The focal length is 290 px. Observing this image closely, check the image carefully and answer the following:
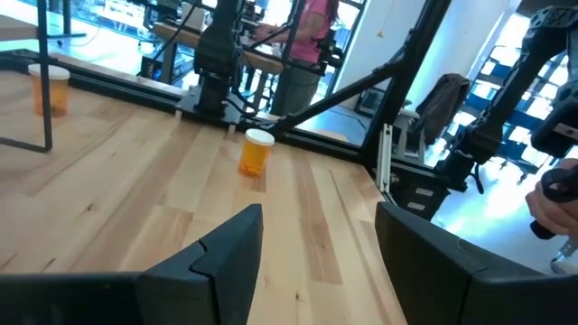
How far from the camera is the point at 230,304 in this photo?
0.230ft

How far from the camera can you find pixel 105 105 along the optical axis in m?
0.522

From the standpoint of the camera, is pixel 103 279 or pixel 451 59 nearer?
pixel 103 279

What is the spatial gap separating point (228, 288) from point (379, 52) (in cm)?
456.0

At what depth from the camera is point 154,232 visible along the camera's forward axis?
0.300 meters

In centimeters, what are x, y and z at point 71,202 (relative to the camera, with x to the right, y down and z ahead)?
(-22.7, 3.9, 29.8)

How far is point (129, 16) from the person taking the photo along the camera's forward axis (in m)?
3.508

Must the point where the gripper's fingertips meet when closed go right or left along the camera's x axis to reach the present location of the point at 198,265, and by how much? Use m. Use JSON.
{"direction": "left", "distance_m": 0.030}

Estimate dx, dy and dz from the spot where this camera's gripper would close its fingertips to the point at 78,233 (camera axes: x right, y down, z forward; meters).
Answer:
(-0.209, 0.044, 0.160)

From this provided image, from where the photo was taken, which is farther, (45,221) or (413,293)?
(45,221)

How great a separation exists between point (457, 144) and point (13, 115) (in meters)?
0.840

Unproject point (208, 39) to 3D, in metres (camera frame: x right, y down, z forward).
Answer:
(-0.153, -0.230, 0.530)

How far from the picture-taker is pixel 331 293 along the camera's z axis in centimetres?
30.4

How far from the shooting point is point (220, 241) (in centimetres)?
7.4

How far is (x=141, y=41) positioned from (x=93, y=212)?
4.188m

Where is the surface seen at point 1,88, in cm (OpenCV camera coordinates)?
(-45.9, -12.2, 45.8)

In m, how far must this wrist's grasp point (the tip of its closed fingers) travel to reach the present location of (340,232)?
0.313

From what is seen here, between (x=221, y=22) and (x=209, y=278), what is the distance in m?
0.557

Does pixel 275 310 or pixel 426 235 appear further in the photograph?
pixel 275 310

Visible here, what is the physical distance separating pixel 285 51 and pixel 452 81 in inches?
51.03

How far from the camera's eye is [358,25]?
4032 mm

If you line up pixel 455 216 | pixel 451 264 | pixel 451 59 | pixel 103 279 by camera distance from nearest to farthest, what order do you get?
pixel 103 279 → pixel 451 264 → pixel 455 216 → pixel 451 59

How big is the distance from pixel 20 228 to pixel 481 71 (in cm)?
459.8

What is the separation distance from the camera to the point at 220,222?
0.347 m

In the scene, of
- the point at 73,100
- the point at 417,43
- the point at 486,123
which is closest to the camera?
the point at 73,100

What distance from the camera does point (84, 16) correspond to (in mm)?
3496

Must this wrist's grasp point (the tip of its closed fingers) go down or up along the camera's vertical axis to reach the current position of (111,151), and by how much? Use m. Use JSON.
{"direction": "up", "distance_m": 0.039}
